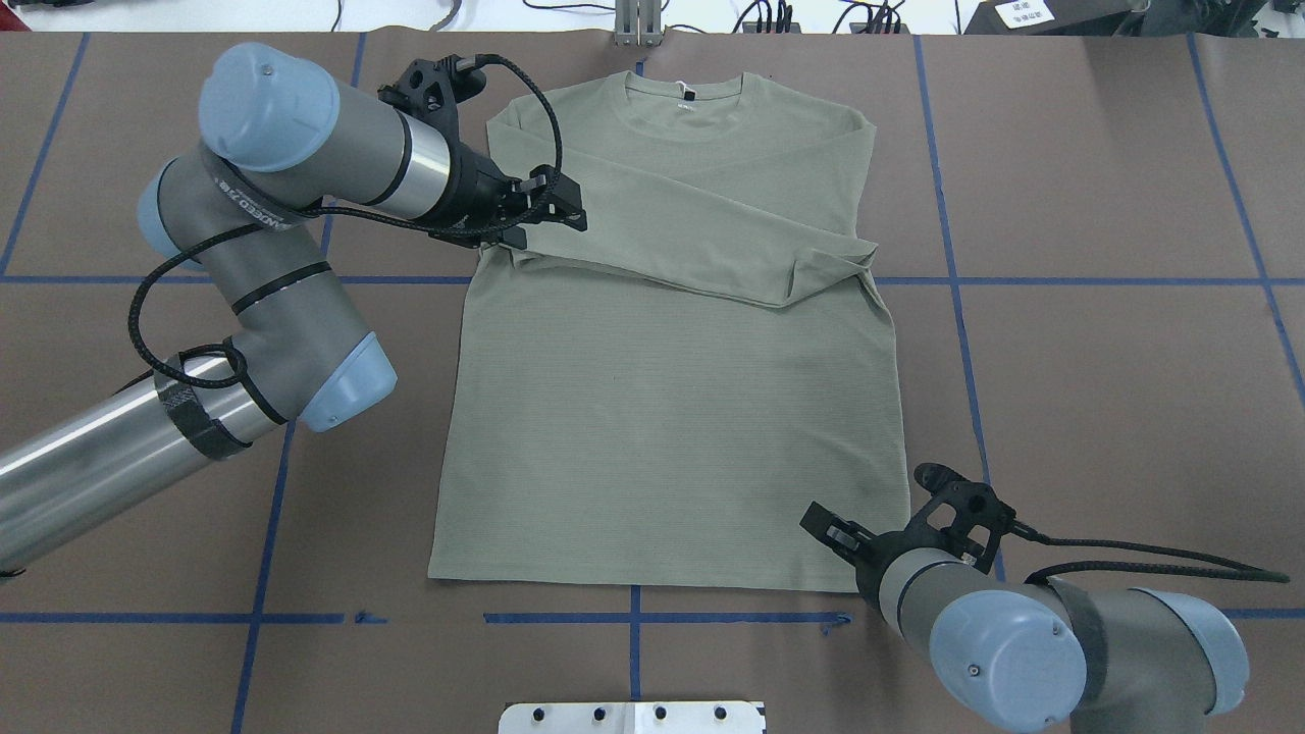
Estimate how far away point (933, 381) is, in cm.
85.6
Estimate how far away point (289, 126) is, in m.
0.437
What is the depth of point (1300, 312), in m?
0.894
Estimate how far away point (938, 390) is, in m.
0.853
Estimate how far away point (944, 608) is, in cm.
45.9
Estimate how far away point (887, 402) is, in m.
0.838
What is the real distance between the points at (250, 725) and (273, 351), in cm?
44.0
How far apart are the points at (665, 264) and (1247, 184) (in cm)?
79.5
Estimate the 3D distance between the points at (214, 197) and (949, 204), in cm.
83.0
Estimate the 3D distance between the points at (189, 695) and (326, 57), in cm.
83.3
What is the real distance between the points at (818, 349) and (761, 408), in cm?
10.3
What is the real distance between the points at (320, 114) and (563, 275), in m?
0.459
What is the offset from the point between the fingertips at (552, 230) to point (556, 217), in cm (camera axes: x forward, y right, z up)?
-6.9, 1.4, -0.1
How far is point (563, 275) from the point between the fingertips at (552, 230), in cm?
17.7
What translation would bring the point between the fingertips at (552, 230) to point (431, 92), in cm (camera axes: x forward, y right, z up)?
-14.0, -7.7, 8.6
